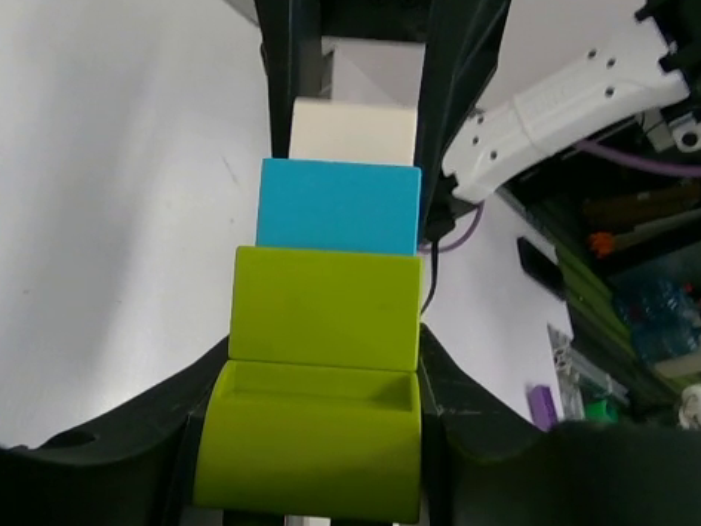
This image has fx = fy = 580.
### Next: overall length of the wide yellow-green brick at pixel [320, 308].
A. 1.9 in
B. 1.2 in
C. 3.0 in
B.

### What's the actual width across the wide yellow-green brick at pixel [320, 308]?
0.7 in

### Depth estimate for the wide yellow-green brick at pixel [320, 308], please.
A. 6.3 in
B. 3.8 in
B.

